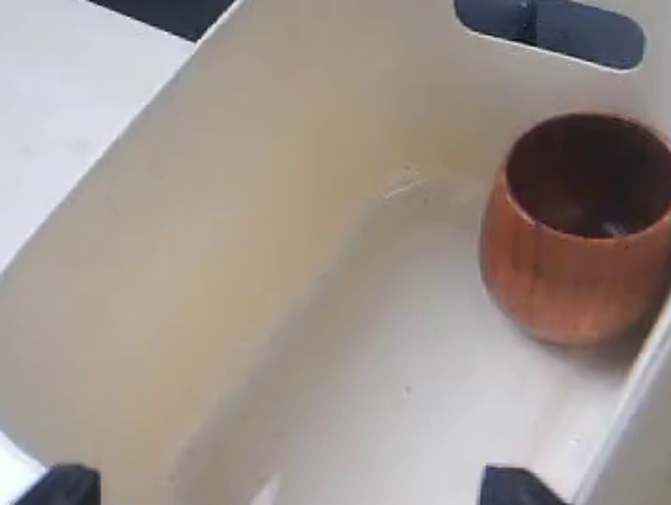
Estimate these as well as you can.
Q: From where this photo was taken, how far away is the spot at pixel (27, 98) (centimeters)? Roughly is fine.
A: ~54 cm
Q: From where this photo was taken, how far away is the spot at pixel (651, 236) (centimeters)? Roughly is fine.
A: ~32 cm
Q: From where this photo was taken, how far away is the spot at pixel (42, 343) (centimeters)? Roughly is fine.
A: ~29 cm
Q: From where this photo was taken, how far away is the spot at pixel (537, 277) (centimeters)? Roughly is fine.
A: ~35 cm
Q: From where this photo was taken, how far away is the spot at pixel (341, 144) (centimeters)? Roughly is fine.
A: ~41 cm
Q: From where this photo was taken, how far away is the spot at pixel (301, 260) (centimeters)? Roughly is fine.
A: ~42 cm
